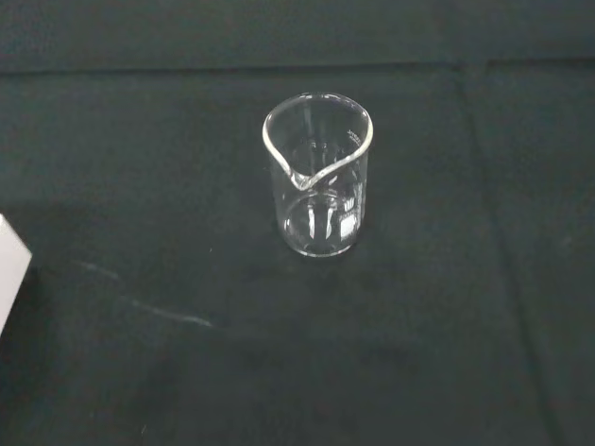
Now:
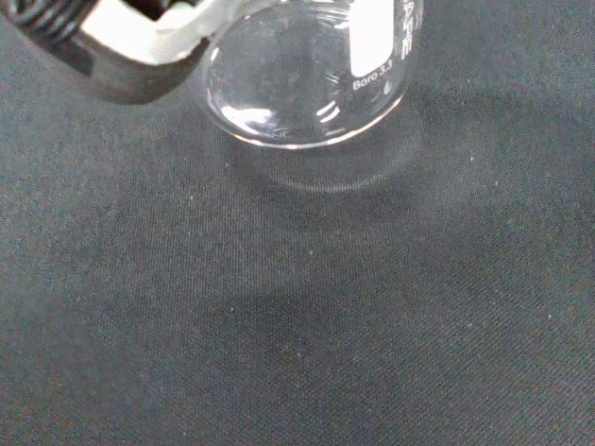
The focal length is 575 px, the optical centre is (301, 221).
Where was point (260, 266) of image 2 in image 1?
[321, 294]
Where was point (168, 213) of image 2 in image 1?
[286, 271]
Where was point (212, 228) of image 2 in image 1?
[303, 278]
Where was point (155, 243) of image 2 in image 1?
[282, 283]
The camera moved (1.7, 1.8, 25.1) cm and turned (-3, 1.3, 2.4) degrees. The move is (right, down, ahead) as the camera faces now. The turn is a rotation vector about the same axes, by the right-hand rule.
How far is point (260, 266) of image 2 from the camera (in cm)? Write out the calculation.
In image 1: (321, 294)
Lens distortion: small
Corrected for the turn = (321, 294) rotated by (3, -1.3, -2.4) degrees = (310, 263)
Parallax in x = 310 - 260 = 50 px
Pixels from centre = 310 - 301 = 9 px
Depth = (focal length * move right - pixels from centre * move ahead) / parallax = (575 * 1.7 - 9 * 25.1) / 50 = (977.5 - 225.9) / 50 = 751.6 / 50 = 15.0 cm
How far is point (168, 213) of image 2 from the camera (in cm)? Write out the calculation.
In image 1: (286, 271)
Lens distortion: small
Corrected for the turn = (286, 271) rotated by (3, -1.3, -2.4) degrees = (274, 242)
Parallax in x = 274 - 168 = 106 px
Pixels from centre = 274 - 301 = -27 px
Depth = (focal length * move right - pixels from centre * move ahead) / parallax = (575 * 1.7 - (-27) * 25.1) / 106 = (977.5 - (-677.7)) / 106 = 1655.2 / 106 = 15.6 cm
